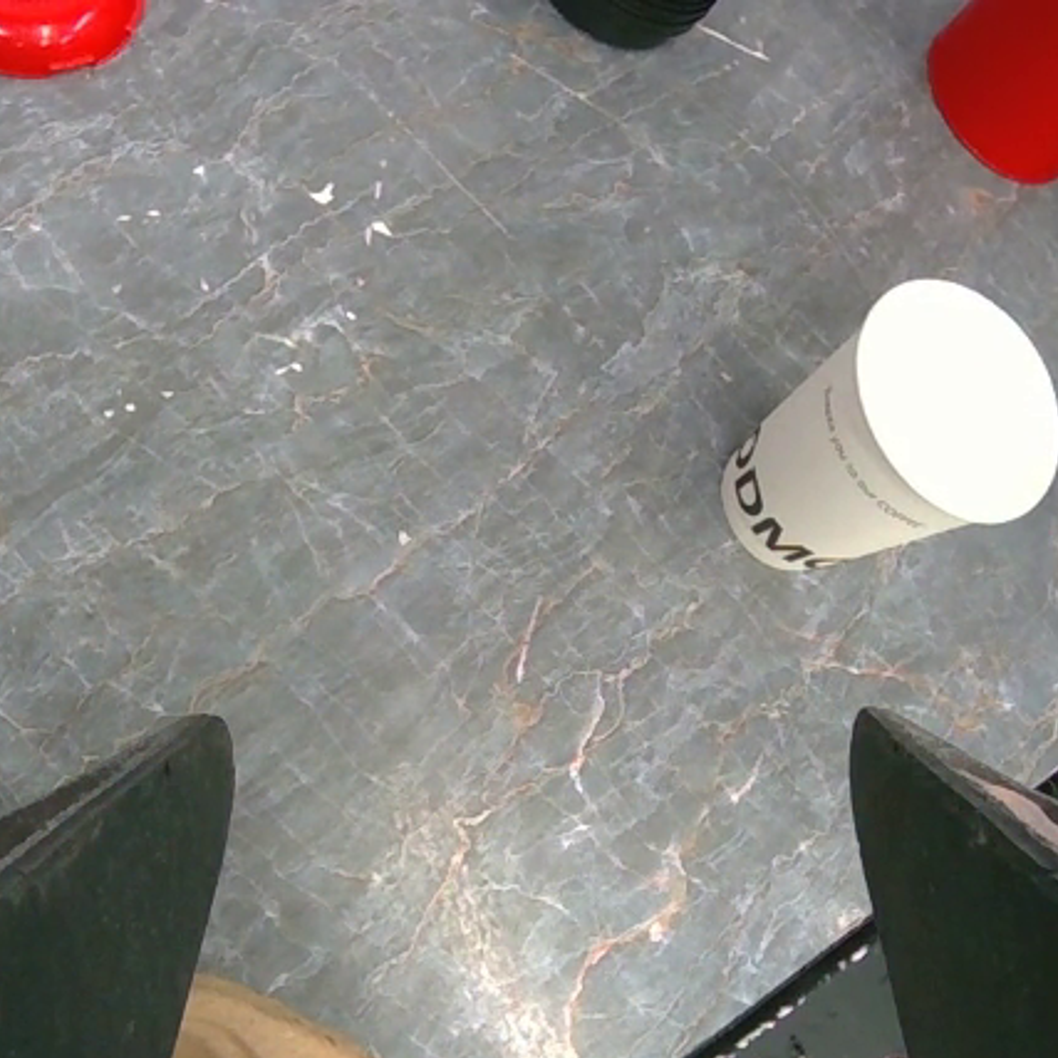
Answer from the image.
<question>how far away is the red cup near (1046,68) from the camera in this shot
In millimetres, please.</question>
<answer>527 millimetres</answer>
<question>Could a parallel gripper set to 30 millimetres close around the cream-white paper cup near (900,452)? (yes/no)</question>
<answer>No</answer>
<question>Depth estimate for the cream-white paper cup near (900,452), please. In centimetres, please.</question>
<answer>34.8 centimetres</answer>
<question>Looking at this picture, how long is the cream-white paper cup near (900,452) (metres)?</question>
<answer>0.119 metres</answer>
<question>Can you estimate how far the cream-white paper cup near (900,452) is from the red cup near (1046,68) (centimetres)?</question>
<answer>31.0 centimetres</answer>
